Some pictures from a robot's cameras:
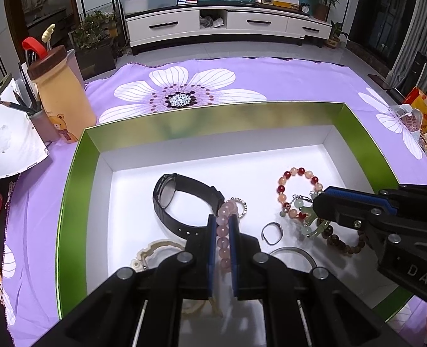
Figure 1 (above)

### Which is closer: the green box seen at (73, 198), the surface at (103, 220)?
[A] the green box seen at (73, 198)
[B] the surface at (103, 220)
A

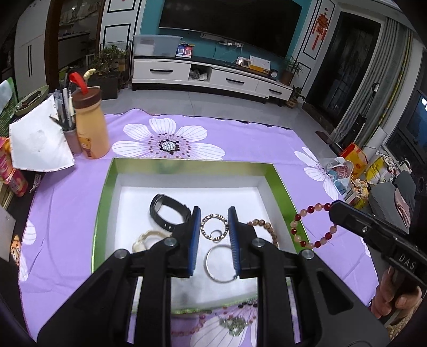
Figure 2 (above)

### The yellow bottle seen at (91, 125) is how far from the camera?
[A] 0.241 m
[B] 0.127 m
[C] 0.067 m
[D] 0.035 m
A

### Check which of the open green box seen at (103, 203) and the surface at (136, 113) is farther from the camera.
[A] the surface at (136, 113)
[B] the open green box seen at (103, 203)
A

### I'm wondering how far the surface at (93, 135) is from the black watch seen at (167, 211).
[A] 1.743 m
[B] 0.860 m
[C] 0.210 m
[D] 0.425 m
C

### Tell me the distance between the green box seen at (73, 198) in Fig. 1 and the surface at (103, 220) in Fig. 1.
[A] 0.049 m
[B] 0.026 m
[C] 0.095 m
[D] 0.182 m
A

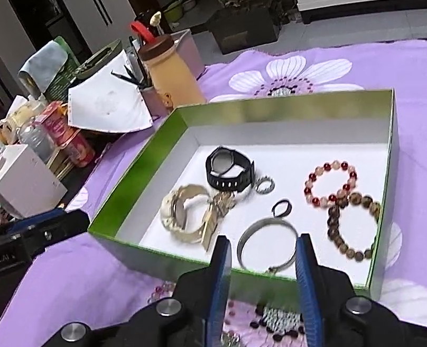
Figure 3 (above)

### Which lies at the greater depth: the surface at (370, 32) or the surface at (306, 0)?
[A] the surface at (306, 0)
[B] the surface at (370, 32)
A

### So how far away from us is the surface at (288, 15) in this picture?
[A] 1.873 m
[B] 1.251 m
A

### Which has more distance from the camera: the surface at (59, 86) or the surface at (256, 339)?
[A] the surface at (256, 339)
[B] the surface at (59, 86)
B

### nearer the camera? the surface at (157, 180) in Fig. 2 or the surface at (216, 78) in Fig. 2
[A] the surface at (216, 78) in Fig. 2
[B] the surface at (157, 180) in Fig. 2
B

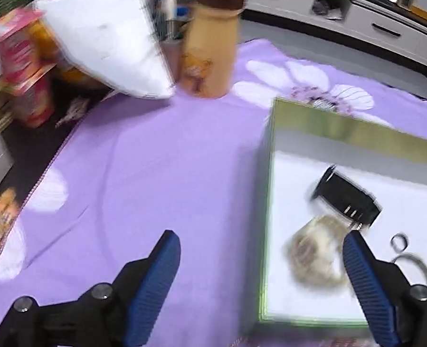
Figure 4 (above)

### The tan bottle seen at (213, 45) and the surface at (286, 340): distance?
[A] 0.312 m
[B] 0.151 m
A

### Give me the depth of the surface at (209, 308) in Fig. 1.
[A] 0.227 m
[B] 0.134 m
B

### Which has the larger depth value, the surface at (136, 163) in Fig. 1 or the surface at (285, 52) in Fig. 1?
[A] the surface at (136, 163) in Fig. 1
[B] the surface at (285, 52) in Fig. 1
B

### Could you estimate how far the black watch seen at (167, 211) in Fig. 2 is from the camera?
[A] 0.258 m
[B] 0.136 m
A

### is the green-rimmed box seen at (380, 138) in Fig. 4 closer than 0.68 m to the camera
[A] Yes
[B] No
A

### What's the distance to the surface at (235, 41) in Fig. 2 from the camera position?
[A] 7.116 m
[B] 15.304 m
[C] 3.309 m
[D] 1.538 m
D

